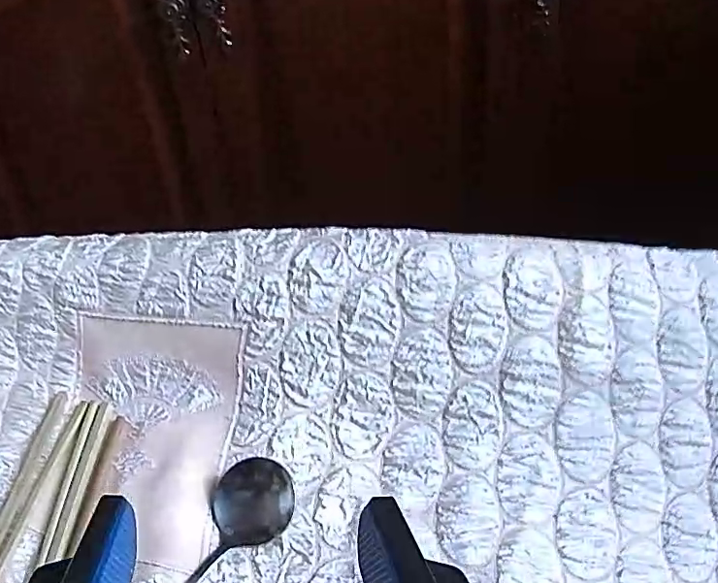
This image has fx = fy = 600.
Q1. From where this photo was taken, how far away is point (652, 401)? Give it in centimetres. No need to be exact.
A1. 28 centimetres.

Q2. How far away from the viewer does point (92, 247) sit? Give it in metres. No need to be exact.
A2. 0.33 metres.

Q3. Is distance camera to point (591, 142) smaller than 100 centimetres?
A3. Yes.

